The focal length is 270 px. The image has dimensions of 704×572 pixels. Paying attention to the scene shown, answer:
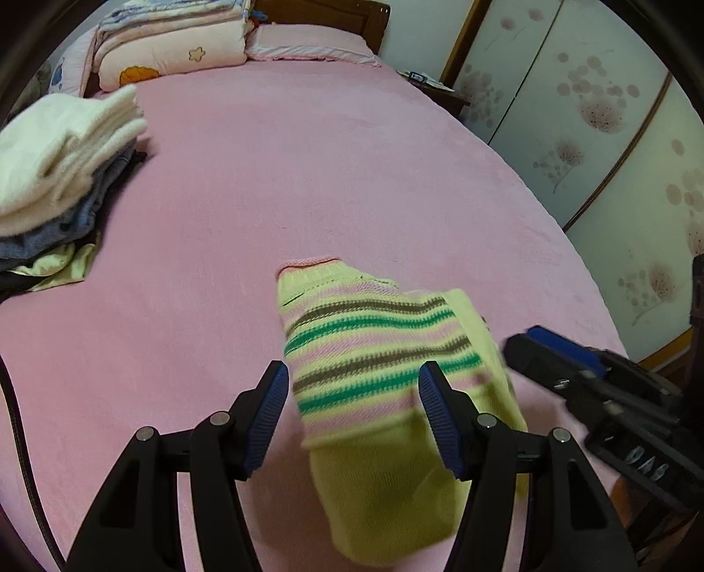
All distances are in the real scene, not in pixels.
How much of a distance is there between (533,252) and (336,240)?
1.085ft

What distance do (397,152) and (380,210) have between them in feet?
0.648

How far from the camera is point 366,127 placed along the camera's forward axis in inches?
18.60

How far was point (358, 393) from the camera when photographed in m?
0.130

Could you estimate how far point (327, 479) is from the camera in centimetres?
11.2

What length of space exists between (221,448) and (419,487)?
9.2 centimetres

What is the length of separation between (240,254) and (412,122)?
0.576 meters

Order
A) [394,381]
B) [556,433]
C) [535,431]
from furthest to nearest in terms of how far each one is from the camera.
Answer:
[535,431] > [394,381] > [556,433]

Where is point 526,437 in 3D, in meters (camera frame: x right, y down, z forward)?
(0.057, 0.045, 0.066)

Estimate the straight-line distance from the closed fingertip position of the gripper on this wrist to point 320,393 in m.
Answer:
0.020

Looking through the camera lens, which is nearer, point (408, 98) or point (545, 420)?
point (545, 420)

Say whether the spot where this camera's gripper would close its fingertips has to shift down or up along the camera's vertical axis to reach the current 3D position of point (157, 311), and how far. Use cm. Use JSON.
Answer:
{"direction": "up", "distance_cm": 2.4}

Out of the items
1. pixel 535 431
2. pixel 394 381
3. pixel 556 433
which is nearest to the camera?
pixel 556 433

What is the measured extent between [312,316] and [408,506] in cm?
12.1

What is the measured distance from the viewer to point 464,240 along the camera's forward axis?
335mm

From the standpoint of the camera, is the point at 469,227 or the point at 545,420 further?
the point at 469,227

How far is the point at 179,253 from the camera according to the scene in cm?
22.9

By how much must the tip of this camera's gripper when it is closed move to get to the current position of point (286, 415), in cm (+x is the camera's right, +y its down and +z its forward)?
(-4.5, 4.7, 4.4)

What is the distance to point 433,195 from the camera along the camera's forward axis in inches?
14.84

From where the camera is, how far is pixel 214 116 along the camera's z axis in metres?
0.399

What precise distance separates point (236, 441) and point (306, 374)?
0.243ft

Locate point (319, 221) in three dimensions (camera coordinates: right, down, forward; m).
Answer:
(-0.035, -0.086, 0.291)

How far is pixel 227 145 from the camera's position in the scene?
1.128 ft

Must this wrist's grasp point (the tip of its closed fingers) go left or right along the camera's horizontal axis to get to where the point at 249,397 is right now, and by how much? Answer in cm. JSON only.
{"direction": "left", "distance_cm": 3.6}

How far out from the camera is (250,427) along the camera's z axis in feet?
0.241

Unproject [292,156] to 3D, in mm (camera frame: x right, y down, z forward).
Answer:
(-85, -211, 356)

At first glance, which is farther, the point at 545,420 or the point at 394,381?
the point at 545,420
